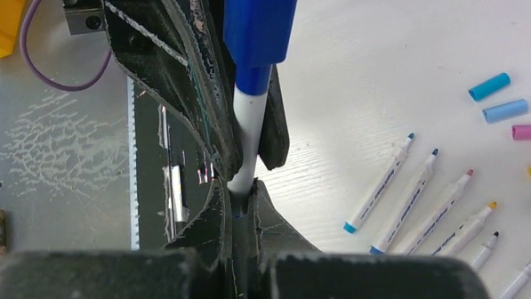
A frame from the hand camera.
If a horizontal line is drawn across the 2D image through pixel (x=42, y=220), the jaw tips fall above it.
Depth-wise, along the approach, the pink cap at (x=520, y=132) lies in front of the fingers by 10.7 centimeters.
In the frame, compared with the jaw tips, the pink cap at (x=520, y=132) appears higher.
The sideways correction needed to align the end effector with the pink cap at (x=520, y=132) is 23.1 centimeters to the right.
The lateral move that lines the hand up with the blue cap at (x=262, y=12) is 0.5 centimeters to the right.
